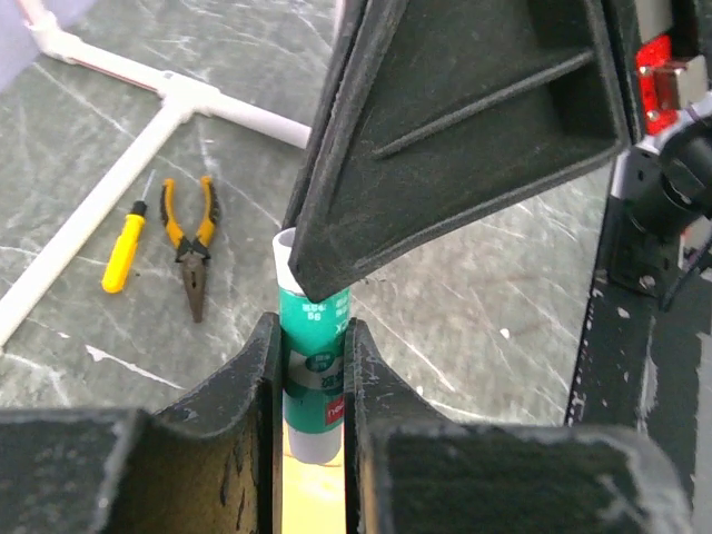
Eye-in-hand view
<question>Compute the norm of the vector from the yellow-handled screwdriver at 125,248 to the spot at pixel 68,131.
[a] 82.4cm [b] 18.4cm [c] 39.0cm</question>
<answer>b</answer>
<question>Give me the range from the camera to the glue stick at 316,373.
[a] 24.9cm [b] 13.0cm</question>
<answer>b</answer>
<question>At what distance from the camera does the spot at pixel 225,264 appear?
[a] 26.9cm [b] 48.1cm [c] 15.1cm</question>
<answer>b</answer>
<question>Between the spot at pixel 441,224 and the yellow-handled screwdriver at 125,248, what's closest to the camera?
[a] the yellow-handled screwdriver at 125,248 [b] the spot at pixel 441,224</question>
<answer>b</answer>
